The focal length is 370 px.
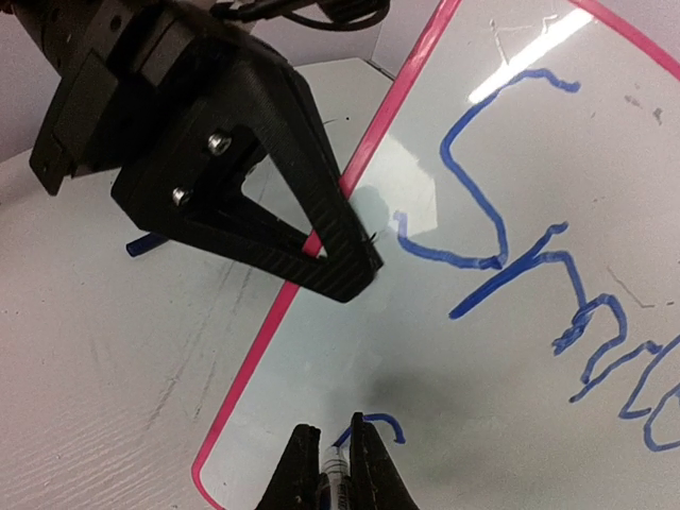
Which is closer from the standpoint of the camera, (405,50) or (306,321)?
(306,321)

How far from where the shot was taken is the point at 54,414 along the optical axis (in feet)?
0.666

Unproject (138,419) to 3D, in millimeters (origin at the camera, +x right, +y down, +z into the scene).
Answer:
(-140, 118, 222)

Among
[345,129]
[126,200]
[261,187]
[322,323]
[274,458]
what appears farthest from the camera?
[345,129]

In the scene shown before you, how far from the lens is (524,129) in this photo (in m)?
0.098

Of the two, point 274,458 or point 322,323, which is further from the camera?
point 274,458

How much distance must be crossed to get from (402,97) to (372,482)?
0.354 ft

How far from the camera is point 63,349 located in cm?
23.4

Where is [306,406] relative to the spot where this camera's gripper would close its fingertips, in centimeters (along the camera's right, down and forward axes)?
(-1.3, 1.2, 5.2)

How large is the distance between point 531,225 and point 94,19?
13.6cm

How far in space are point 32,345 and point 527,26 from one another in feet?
1.215

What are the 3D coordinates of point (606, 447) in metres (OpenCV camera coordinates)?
(0.110, 0.077, 0.104)

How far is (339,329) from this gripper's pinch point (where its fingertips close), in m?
0.046

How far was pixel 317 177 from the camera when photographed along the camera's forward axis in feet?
0.349

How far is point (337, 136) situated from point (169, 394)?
0.353 metres

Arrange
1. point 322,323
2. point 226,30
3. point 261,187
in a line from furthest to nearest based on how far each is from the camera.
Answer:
point 261,187 → point 322,323 → point 226,30

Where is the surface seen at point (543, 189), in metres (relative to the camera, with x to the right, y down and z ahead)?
(0.066, -0.021, 0.100)

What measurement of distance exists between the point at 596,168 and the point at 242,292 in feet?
0.884

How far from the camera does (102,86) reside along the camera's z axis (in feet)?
0.234

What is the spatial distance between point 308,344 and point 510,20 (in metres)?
0.137

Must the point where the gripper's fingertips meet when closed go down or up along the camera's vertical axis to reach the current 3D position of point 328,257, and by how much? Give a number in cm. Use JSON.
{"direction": "up", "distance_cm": 5.1}

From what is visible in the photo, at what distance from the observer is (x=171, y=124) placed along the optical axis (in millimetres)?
96

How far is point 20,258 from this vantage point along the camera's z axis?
0.869 ft

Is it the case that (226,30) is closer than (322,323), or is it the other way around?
(226,30)

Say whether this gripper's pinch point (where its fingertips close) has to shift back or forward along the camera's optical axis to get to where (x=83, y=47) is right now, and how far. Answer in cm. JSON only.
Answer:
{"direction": "back", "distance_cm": 2.7}

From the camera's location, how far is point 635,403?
9.7 cm

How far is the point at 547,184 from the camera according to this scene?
0.324 feet
